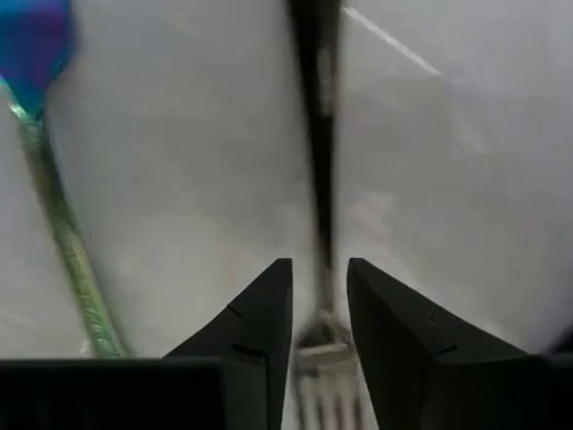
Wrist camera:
- Say the iridescent fork seen at [37, 142] is blown rightward. Does it drift toward the edge or the middle of the image?
= the middle
- Is less or more of the iridescent fork seen at [37, 142] found on the photo's left half than on its right half?
= more
